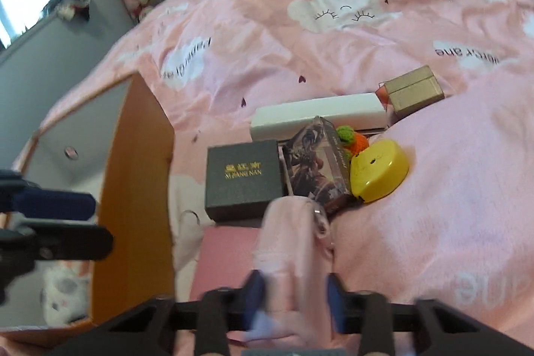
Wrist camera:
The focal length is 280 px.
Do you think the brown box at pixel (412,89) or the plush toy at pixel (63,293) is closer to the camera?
The plush toy.

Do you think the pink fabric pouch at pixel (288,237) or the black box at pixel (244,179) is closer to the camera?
The pink fabric pouch.

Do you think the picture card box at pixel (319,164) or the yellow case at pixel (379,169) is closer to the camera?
The yellow case.

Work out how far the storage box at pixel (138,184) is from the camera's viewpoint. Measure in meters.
0.246 meters.

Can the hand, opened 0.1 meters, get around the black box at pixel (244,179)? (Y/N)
Y.

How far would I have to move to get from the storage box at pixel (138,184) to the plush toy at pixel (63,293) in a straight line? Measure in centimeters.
13.8 centimeters.

